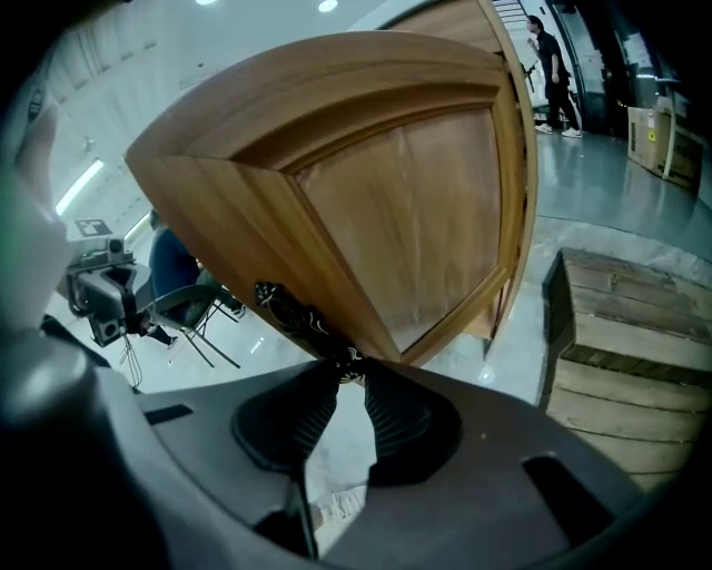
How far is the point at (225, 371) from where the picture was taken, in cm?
89.2 centimetres.
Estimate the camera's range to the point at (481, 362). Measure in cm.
Somewhere near 44.7 centimetres.
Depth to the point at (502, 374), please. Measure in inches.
I'd estimate 15.2 inches.
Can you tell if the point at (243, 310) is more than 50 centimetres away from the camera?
yep
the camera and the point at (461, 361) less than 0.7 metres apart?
yep
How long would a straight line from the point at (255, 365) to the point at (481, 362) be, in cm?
About 108.1 centimetres, straight-line.
